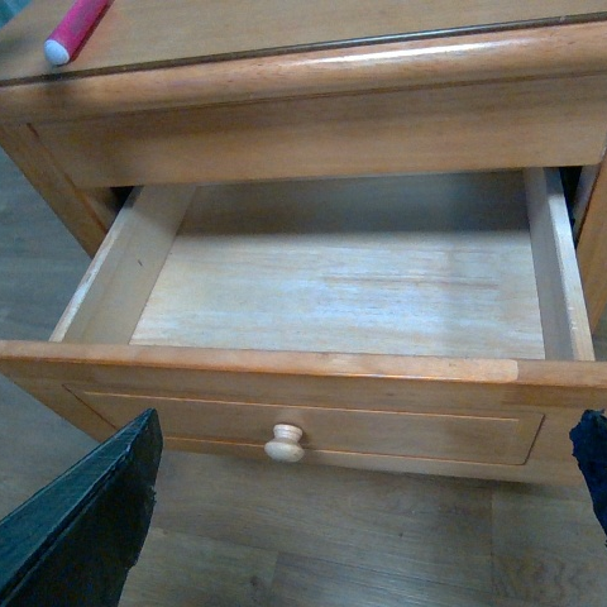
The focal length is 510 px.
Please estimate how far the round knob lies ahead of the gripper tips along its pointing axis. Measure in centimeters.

14.6 cm.

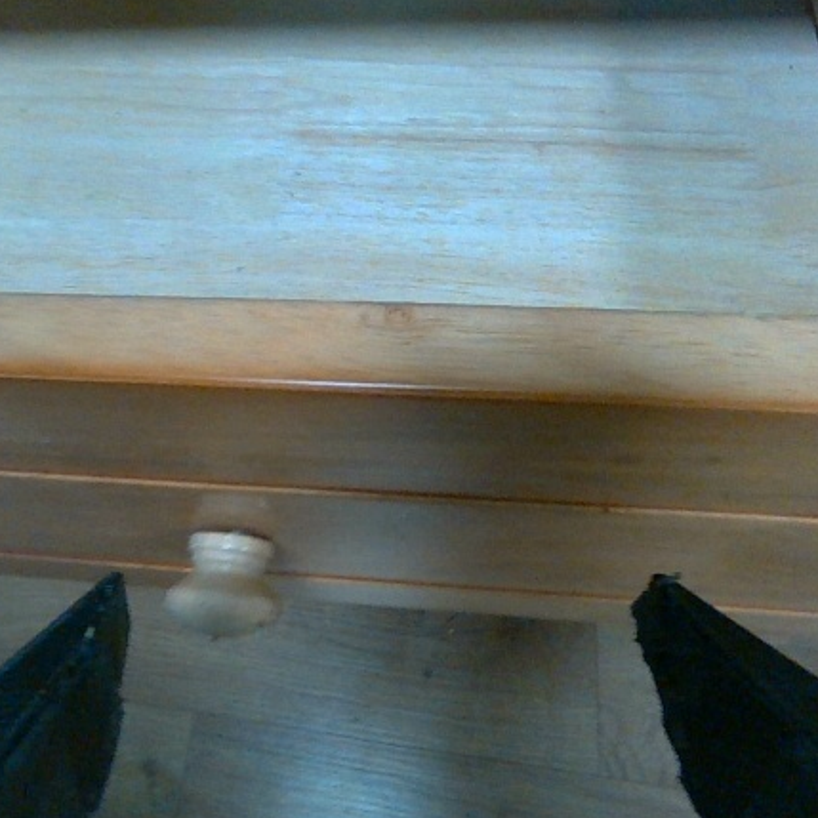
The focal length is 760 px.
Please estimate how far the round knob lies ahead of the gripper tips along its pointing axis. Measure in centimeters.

3.8 cm.

